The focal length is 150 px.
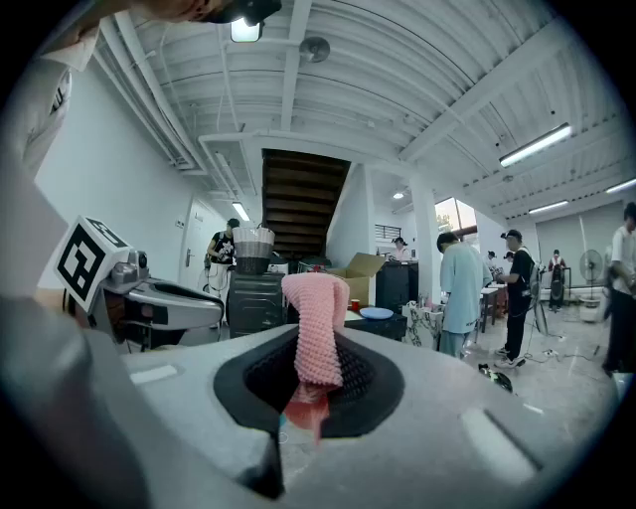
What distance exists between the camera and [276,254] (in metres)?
2.388

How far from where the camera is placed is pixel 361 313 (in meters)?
1.063

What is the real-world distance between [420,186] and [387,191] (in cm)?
165.9

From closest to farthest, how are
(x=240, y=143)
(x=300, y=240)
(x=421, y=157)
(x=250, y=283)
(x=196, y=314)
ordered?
(x=196, y=314) → (x=250, y=283) → (x=240, y=143) → (x=421, y=157) → (x=300, y=240)

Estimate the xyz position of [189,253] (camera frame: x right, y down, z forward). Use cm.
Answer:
(-229.6, 2.0, 229.1)

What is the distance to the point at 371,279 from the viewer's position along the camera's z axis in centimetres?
170.6

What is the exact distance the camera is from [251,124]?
1.422 meters

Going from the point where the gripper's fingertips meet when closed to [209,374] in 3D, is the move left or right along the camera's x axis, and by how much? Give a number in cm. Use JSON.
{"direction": "left", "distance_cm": 3.2}

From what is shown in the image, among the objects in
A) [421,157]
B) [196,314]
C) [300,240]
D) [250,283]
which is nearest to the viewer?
[196,314]

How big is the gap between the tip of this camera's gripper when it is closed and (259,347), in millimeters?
46

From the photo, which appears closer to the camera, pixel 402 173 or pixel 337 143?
pixel 337 143

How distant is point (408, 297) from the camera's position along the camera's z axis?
1956 mm

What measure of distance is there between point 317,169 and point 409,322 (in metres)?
2.373

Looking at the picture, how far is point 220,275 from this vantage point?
1832 millimetres

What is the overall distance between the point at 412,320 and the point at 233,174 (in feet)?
10.294

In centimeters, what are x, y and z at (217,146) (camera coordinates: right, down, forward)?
(-140.4, -151.6, 167.8)

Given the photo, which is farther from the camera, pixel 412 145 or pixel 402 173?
pixel 402 173

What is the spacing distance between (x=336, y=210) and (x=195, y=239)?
2.849 metres

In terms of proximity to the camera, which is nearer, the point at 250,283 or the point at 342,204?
the point at 250,283

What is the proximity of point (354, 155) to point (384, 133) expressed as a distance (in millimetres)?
516

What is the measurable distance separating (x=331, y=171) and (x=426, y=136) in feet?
4.629

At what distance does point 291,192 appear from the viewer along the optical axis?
7.613 ft

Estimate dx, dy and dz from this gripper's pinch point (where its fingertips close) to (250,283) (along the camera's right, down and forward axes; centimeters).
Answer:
(-60.6, 25.3, 125.8)

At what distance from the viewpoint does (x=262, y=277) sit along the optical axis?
4.572 feet

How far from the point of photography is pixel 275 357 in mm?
67

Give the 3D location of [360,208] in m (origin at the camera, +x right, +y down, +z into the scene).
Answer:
(0.632, -0.609, 2.004)

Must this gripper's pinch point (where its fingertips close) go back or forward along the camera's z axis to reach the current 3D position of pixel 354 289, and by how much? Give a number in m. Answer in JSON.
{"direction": "forward", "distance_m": 1.297}
